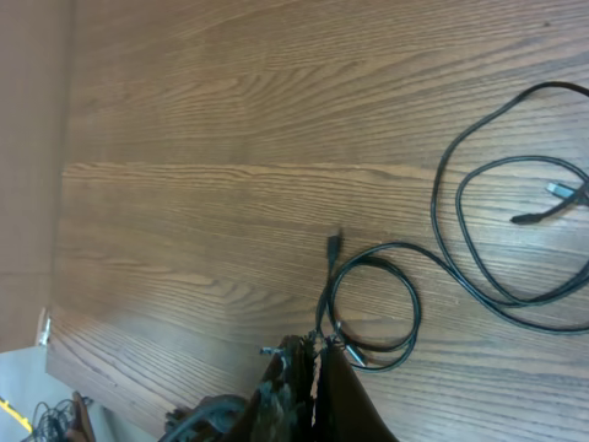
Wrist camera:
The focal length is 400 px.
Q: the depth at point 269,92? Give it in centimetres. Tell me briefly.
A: In this image, the depth of point 269,92 is roughly 52.6 cm.
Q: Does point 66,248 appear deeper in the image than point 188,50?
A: Yep.
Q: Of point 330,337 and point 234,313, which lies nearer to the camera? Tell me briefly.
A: Between point 234,313 and point 330,337, the nearer to the camera turns out to be point 330,337.
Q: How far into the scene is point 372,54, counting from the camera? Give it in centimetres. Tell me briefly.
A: The distance from the camera to point 372,54 is 44.1 cm.
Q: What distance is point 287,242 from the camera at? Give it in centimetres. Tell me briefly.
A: From the viewpoint of this photo, point 287,242 is 50.0 cm away.
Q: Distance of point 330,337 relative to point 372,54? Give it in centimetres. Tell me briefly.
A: Taking depth into account, point 372,54 and point 330,337 are 32.5 cm apart.
